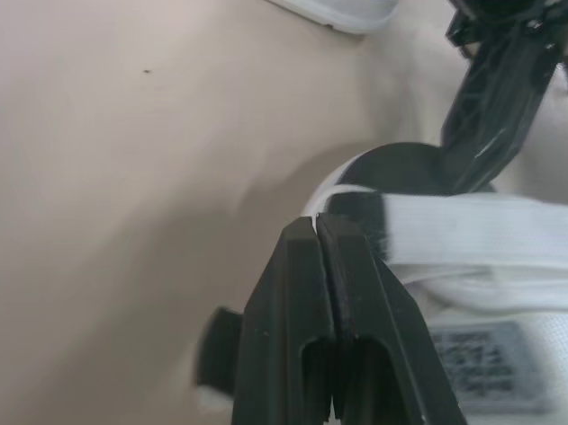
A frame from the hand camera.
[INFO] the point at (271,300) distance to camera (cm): 6.3
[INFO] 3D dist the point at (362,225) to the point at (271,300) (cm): 4.5
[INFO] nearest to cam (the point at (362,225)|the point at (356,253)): point at (356,253)
